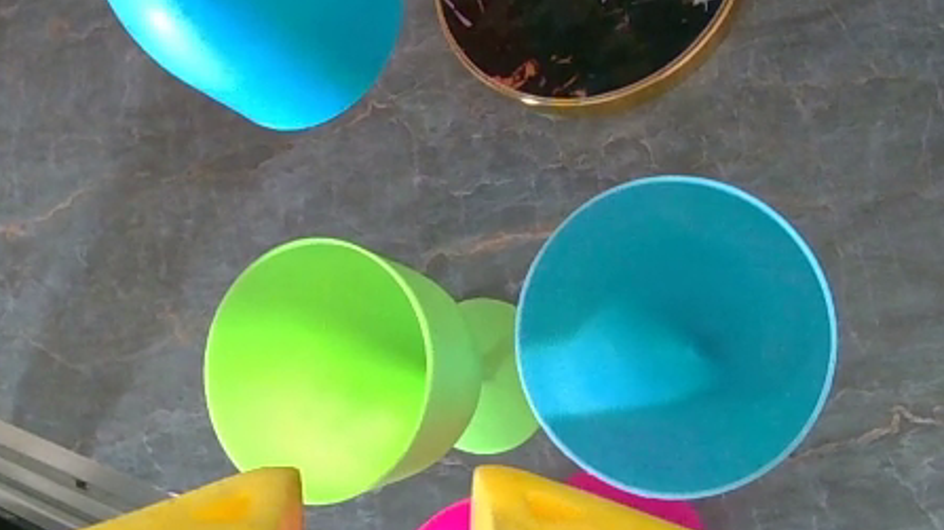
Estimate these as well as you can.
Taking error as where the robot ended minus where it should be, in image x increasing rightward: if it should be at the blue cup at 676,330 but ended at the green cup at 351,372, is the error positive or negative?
negative

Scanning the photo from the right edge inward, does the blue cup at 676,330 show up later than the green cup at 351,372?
no

